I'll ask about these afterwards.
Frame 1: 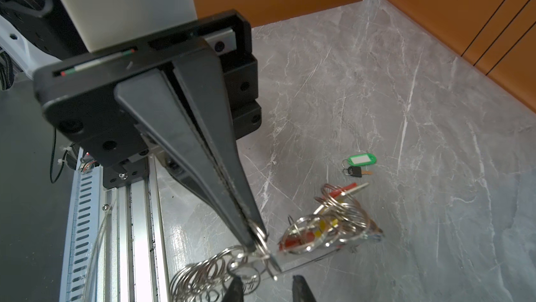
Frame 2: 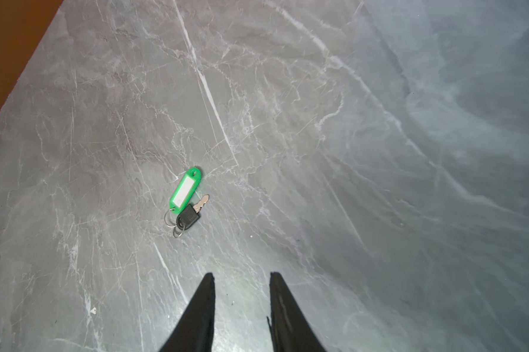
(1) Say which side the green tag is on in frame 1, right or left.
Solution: right
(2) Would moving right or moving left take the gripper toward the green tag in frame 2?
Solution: left
